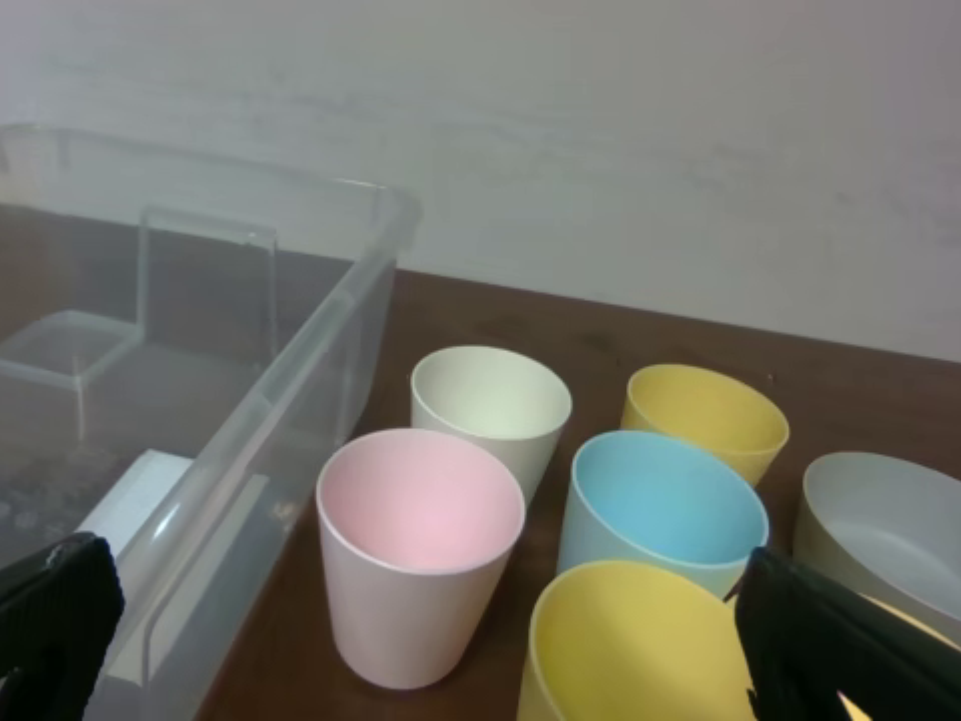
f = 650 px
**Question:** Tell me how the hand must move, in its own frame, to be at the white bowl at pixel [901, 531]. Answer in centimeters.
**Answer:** Right 27.3 cm, down 17.1 cm and forward 22.2 cm.

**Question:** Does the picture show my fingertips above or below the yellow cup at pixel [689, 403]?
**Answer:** Below.

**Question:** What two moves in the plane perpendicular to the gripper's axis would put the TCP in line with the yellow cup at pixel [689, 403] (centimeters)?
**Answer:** Right 14.5 cm and down 9.7 cm.

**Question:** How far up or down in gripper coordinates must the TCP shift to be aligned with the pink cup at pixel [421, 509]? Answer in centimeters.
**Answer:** Down 10.7 cm.

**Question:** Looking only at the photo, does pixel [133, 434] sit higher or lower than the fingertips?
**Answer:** Higher.

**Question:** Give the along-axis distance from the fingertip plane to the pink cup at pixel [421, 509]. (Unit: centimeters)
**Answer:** 15.9 cm.

